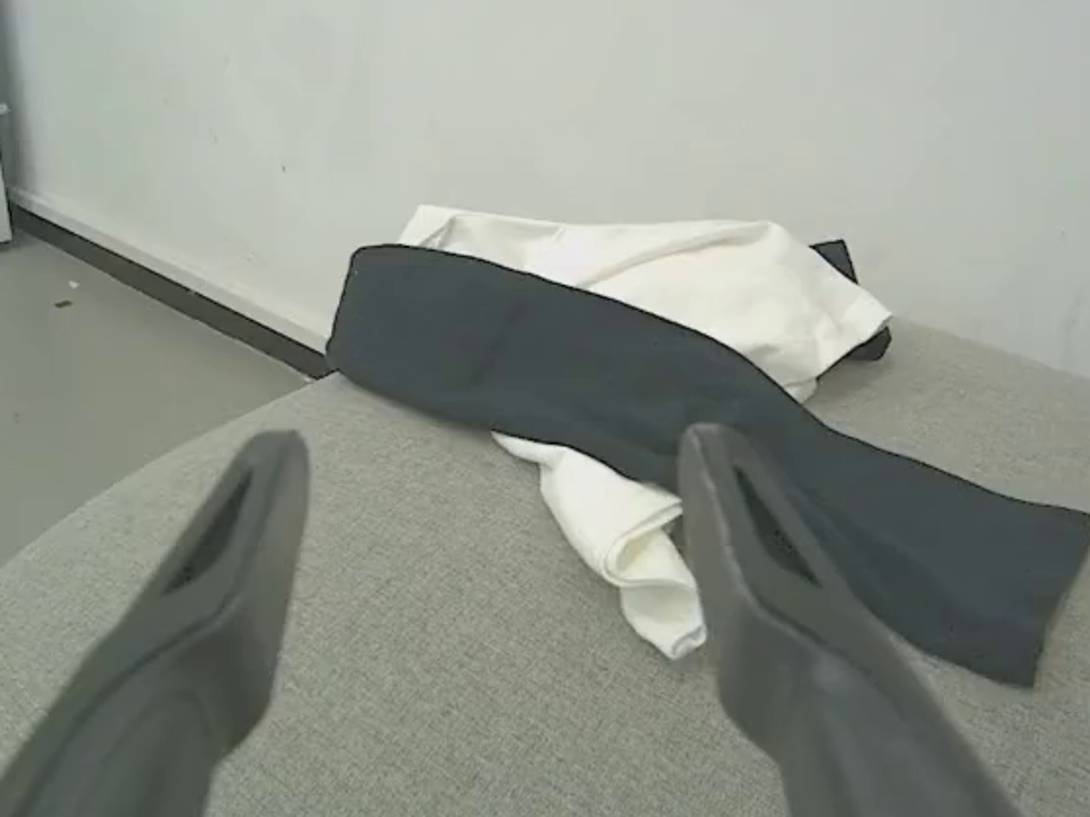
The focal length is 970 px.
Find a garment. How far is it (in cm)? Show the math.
Position in the image: (504, 350)
Opposite edges: (347, 275), (1057, 605)
Apparent span = √((1057 - 347)² + (605 - 275)²) = 783 px
True span ≈ 33.6 cm
Distance from the camera = focal length × true span / apparent span = 970 × 33.6 / 783 = 41.6 cm
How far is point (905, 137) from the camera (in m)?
0.680
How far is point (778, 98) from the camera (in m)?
0.726
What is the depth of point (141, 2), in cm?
114.4
